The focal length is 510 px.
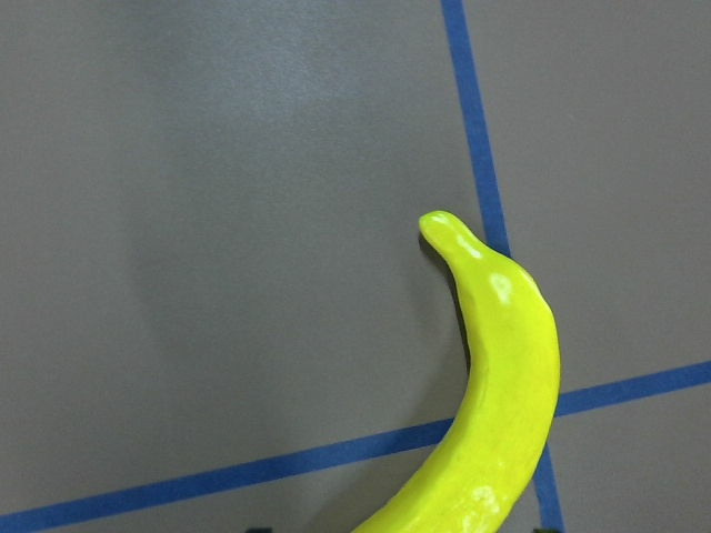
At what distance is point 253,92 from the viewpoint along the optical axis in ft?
0.759

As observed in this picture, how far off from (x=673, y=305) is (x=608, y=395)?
52 millimetres

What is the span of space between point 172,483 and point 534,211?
0.663 feet

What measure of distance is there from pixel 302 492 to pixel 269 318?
0.257 feet

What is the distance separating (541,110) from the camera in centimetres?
23.6

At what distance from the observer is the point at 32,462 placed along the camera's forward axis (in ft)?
0.727

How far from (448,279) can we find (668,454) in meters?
0.129

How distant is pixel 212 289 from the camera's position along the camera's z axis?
0.228 metres

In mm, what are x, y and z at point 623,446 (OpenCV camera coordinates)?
(122, 83, 233)

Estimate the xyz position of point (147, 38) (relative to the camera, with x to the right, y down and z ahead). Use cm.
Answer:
(-9.4, -10.2, 23.0)

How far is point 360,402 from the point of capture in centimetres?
22.9

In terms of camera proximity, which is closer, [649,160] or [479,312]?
[479,312]

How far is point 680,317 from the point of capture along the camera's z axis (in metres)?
0.236

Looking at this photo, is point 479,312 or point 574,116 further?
point 574,116

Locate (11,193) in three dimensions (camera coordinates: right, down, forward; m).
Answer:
(-0.152, -0.031, 0.225)

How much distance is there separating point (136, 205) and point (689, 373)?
0.862ft

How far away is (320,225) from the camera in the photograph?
231mm

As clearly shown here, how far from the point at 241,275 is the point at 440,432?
0.113 meters

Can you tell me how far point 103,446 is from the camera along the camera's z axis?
22.3cm

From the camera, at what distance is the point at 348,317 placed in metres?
0.230
